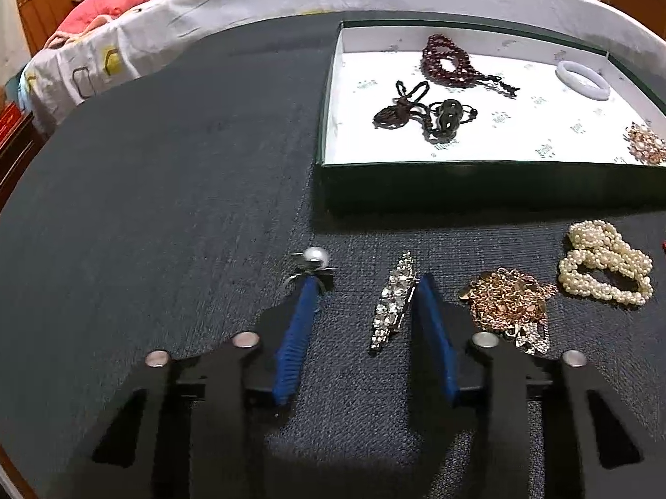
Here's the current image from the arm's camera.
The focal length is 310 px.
<question>Suppose the gold brooch at (506, 299) is centered in the frame; which way should the camera turn to center the silver brooch at (393, 306) instead, left or right?</question>
<answer>Left.</answer>
<question>Is the gold brooch at (506, 299) closer to the image's right edge than to its left edge?</question>
<answer>Yes.</answer>
